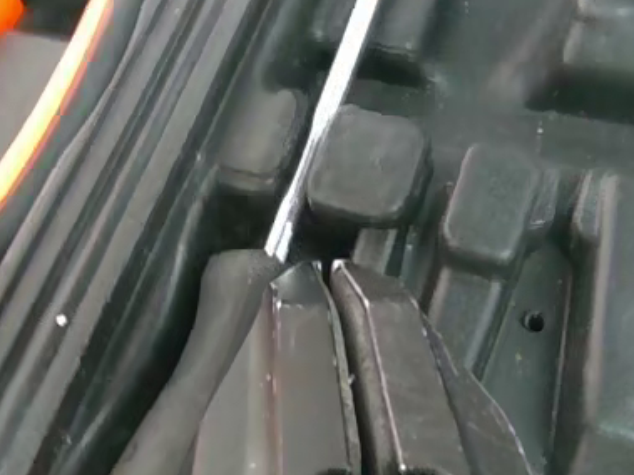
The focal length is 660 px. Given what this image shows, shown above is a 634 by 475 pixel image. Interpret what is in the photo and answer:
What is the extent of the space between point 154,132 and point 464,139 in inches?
2.23

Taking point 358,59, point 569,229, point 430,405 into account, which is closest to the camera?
point 430,405

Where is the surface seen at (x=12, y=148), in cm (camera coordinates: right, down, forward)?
(-5.5, -1.6, 11.6)

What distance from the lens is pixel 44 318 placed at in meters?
0.099

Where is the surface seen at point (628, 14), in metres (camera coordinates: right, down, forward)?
(0.054, -0.039, 0.119)

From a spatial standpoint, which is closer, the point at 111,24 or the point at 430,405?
the point at 430,405

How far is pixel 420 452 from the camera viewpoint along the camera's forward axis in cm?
7.1

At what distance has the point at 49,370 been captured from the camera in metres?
0.095

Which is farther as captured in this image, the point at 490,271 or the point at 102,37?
the point at 102,37

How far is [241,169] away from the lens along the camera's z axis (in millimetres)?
114

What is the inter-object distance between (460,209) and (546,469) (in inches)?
1.54

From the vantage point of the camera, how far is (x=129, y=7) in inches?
5.04

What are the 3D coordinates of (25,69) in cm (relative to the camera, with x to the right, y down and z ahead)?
(-6.0, -3.4, 13.2)

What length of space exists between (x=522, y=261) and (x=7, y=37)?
11.4 cm

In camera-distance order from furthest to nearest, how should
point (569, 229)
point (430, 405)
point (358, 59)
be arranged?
point (358, 59)
point (569, 229)
point (430, 405)

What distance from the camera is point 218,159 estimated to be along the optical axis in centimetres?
11.5

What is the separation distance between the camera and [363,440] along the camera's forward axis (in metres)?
0.078

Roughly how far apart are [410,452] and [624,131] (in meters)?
0.082

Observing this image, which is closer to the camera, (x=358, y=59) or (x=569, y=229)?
(x=569, y=229)

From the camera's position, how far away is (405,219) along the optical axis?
0.105 metres

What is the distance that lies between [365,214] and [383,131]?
1.7cm

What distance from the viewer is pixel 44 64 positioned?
131 mm
